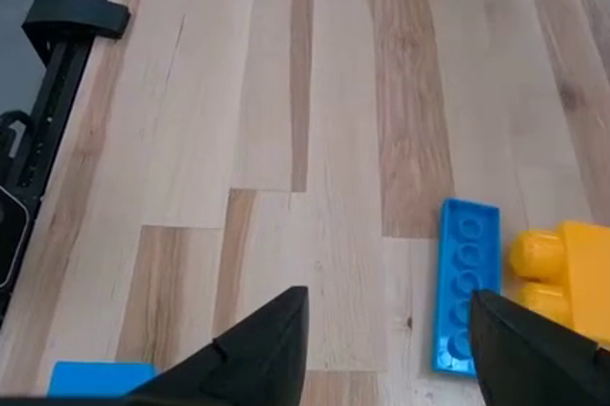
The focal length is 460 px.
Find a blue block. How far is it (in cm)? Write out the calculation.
Location: (468, 245)
Edges: (462, 373), (473, 202)
Apparent size = √((473 − 462)² + (373 − 202)²) = 171 px
Real size ≈ 9.6 cm
Depth = focal length × real size / apparent size = 460 × 9.6 / 171 = 25.8 cm
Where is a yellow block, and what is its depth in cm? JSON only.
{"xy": [579, 261], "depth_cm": 23.6}
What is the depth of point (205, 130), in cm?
28.1
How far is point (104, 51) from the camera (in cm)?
29.9
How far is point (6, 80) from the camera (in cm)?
122.6
